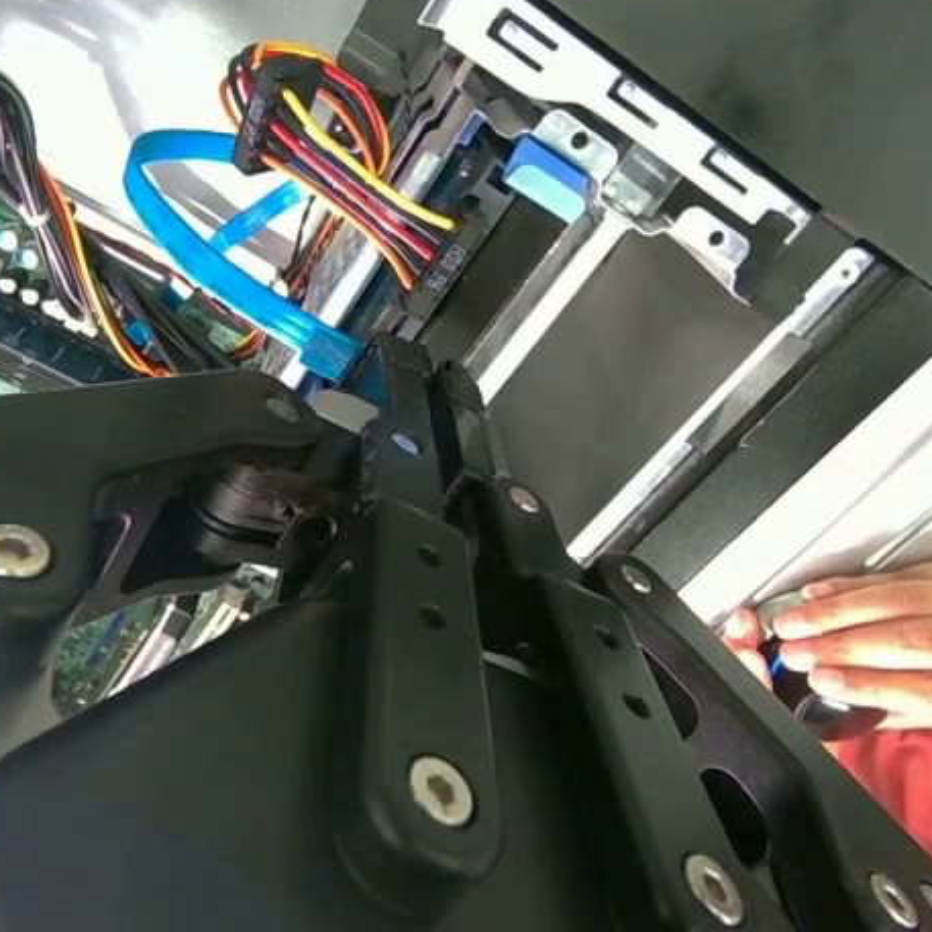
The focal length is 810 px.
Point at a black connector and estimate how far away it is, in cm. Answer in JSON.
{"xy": [294, 74], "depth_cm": 16.2}
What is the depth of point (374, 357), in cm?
15.6
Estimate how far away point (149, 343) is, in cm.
29.6
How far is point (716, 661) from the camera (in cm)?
11.1
